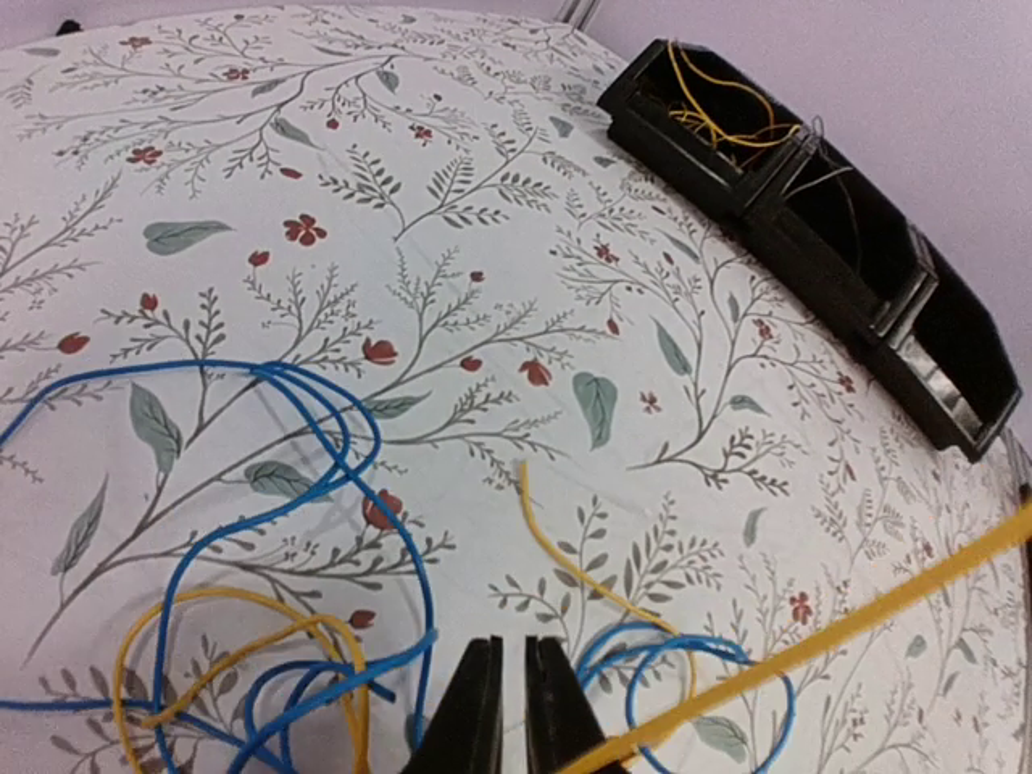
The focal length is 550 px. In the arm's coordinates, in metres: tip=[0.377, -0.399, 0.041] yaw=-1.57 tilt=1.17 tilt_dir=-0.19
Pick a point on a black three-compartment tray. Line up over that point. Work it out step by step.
Black three-compartment tray: at (832, 265)
Where the gripper would land: (449, 681)
Offset right in the picture ≈ 0.220 m
Offset up in the picture ≈ 0.231 m
Picture right, in the arm's axes = (cos(yaw), sin(yaw)) = (cos(-1.57), sin(-1.57)) = (0.001, -1.000)
Picture up, in the arm's axes = (-sin(yaw), cos(yaw)) = (1.000, 0.001)
Move = offset right × picture right + offset up × picture up = 0.220 × (0.001, -1.000) + 0.231 × (1.000, 0.001) = (0.231, -0.220) m
Target = tip + move = (0.377, -0.399) + (0.231, -0.220) = (0.608, -0.619) m
Length of the move = √(0.231² + (-0.220)²) = 0.319 m
Lined up before the move (within 0.02 m)? 0.319 ≥ 0.02, so no
